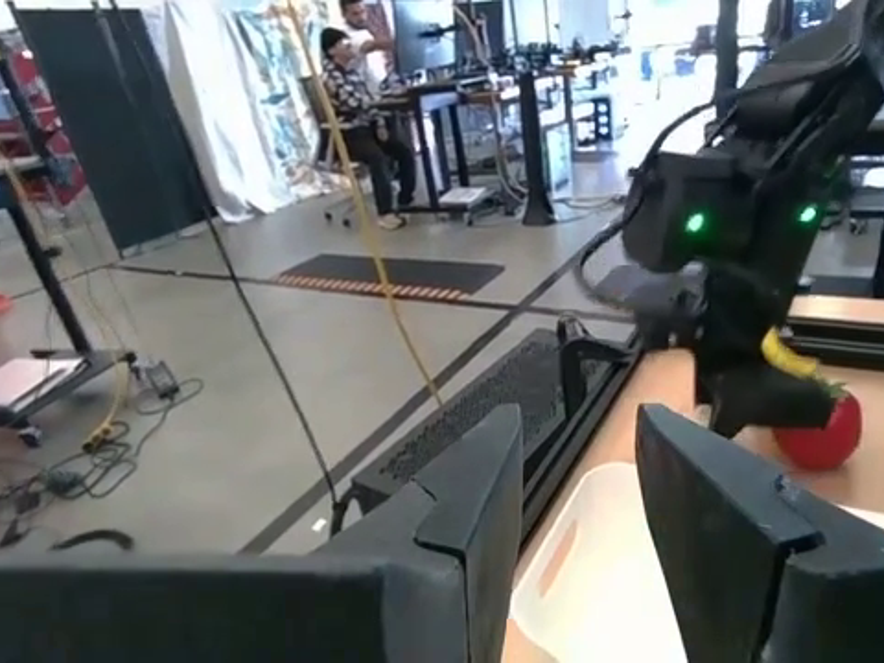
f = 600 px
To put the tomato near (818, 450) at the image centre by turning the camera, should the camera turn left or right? right
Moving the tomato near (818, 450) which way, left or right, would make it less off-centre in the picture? left
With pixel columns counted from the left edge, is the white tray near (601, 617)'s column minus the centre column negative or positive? positive
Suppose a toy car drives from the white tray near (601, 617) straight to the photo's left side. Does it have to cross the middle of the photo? yes
